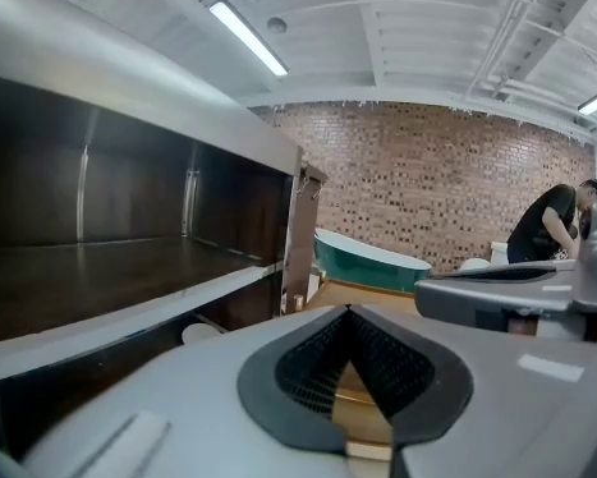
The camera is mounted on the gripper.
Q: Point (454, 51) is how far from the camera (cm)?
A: 104.9 centimetres
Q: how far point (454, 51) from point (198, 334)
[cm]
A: 305.0 centimetres
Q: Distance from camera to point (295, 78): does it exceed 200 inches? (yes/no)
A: no
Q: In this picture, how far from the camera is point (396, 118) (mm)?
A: 1891 millimetres
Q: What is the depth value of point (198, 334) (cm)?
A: 57.7 centimetres
